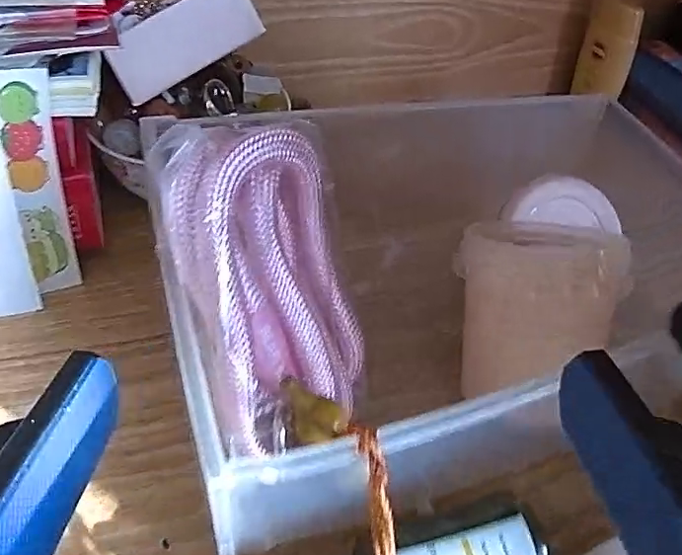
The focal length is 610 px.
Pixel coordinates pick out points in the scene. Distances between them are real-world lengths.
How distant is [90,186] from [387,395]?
15.7 centimetres

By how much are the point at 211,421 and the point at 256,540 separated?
0.217 ft

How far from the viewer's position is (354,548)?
193 millimetres

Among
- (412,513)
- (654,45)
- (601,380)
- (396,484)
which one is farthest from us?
(654,45)

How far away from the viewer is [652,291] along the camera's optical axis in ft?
0.998

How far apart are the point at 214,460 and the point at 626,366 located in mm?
129

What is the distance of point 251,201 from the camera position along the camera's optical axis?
0.188 meters

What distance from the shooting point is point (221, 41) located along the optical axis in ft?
0.858

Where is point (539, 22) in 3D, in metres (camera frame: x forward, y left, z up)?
(0.416, -0.153, 0.191)

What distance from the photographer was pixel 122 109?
0.267 meters

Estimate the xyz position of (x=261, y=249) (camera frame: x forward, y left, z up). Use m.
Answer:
(0.193, 0.026, 0.009)

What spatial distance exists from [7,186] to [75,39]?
0.064 meters

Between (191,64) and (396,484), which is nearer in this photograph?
(396,484)

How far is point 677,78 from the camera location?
38.7cm

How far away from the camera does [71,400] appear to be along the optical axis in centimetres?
9.6

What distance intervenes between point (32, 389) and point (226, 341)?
115mm

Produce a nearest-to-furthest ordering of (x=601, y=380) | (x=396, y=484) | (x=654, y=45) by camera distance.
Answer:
(x=601, y=380), (x=396, y=484), (x=654, y=45)

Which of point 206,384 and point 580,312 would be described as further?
point 580,312

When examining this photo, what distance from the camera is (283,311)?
201mm

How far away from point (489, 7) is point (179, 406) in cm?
33.4

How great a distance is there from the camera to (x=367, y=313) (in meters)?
0.282

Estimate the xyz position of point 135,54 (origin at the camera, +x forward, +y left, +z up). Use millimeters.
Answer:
(250, 94, 99)

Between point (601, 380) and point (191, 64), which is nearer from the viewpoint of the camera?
point (601, 380)
